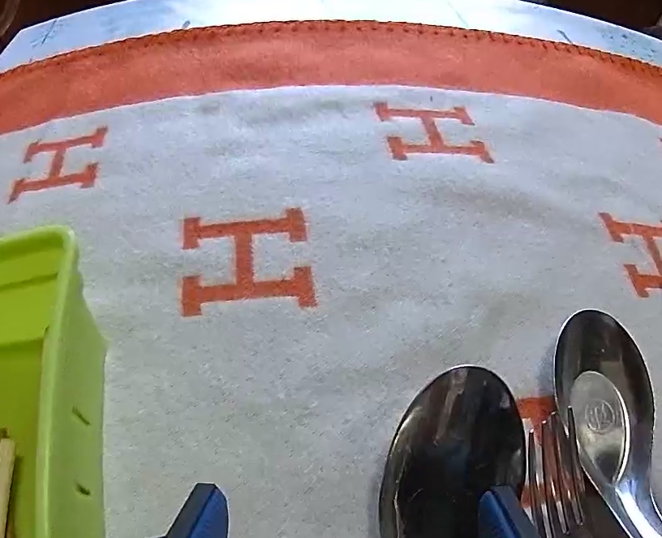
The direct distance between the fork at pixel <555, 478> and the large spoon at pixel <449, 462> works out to 0.048 metres.
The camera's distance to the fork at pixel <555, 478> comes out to 0.132 metres.
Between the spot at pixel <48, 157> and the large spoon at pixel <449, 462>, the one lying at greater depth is the spot at pixel <48, 157>.
